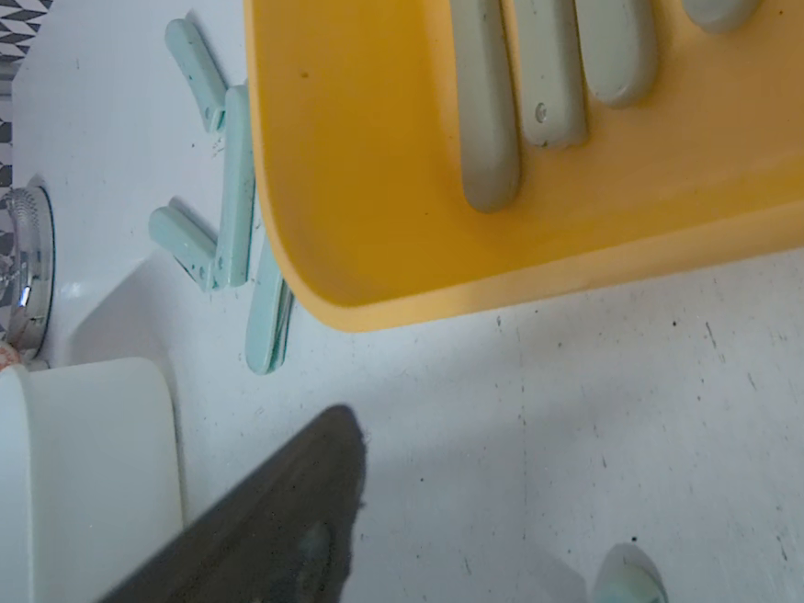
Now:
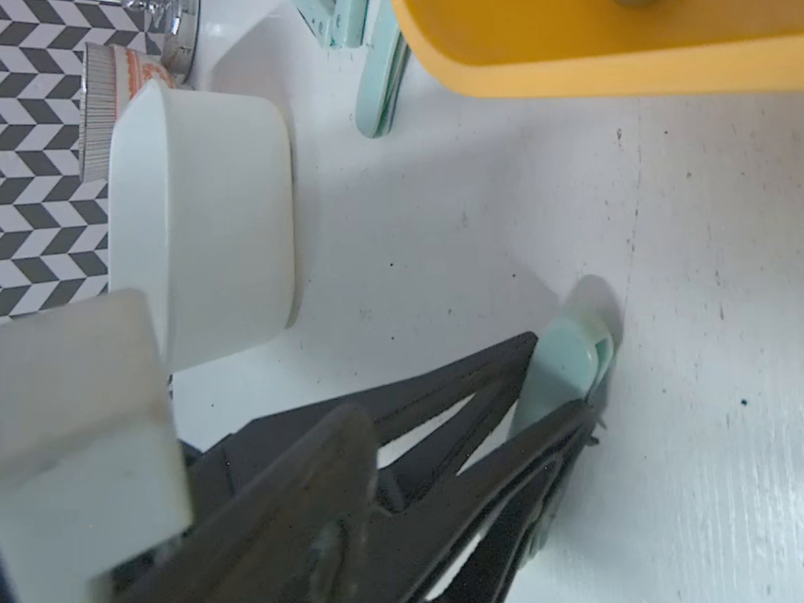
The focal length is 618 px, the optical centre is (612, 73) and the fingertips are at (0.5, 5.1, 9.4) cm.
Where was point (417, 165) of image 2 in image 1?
[315, 392]
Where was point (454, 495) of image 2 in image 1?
out of view
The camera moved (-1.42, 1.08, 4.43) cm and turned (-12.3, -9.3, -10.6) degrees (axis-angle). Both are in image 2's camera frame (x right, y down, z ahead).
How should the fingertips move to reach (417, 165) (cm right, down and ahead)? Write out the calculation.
In image 1: (315, 392)
Lens distortion: small, but non-square pixels can throw off triangulation
Estimated depth: about 25.0 cm
Right of the camera: about -7.9 cm
Down from the camera: about 3.5 cm
From the fingertips = (right, down, depth) - fingertips = (-7.9, 3.5, 25.0) - (0.5, 5.1, 9.4) = (-8.4, -1.6, 15.6) cm
Between the fingers? no
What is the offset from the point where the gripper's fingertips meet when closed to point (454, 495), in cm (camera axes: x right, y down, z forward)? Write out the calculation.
In image 1: out of view, so can't triangulate
Estimated depth: about 16.2 cm
Right of the camera: about -4.2 cm
Down from the camera: about 10.3 cm
From the fingertips = (right, down, depth) - fingertips = (-4.2, 10.3, 16.2) - (0.5, 5.1, 9.4) = (-4.7, 5.2, 6.8) cm
Between the fingers? no
